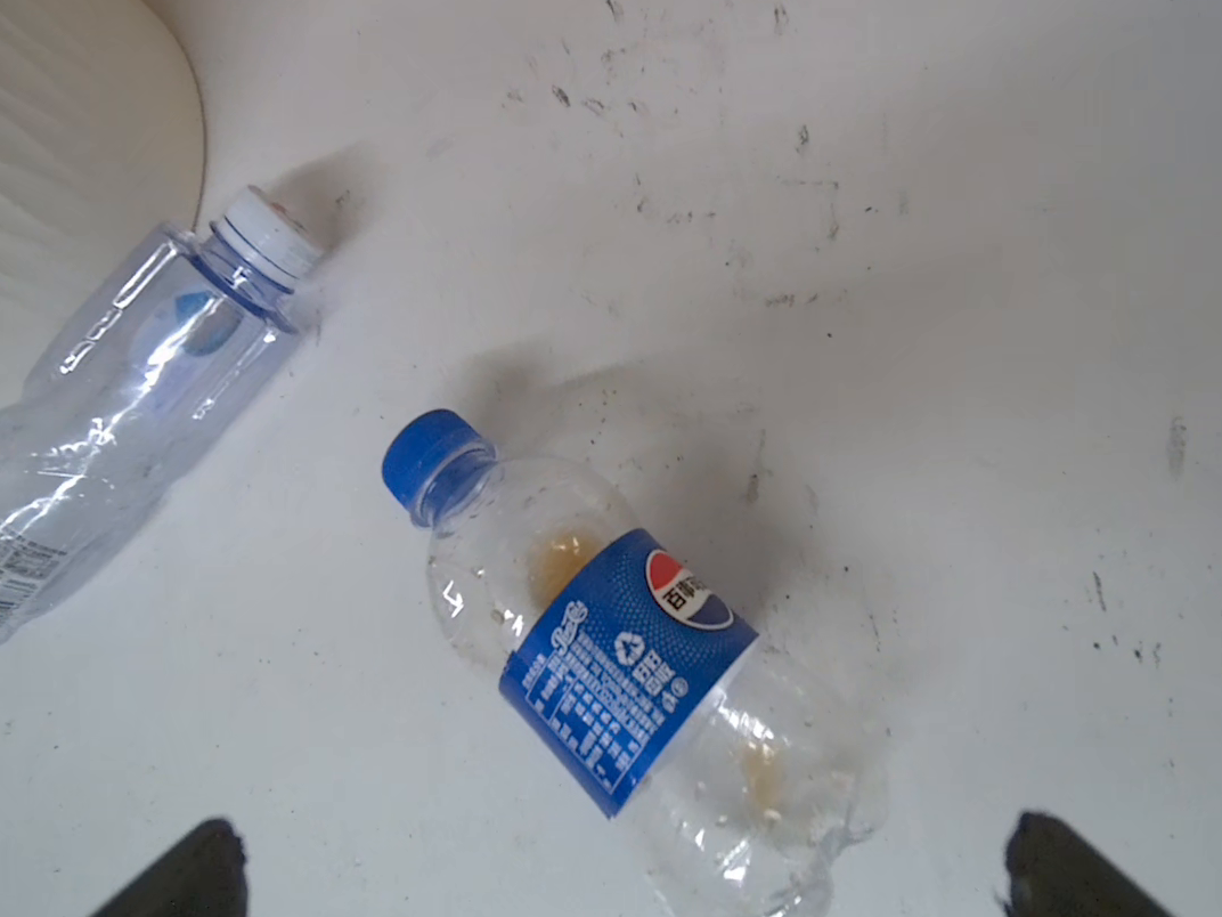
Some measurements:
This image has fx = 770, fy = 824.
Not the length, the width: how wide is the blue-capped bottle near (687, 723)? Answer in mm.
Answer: 54 millimeters
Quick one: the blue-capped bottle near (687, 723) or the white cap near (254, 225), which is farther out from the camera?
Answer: the white cap
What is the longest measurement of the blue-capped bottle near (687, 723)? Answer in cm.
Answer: 15.5 centimeters
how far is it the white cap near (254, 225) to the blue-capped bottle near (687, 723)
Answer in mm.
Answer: 204 millimeters
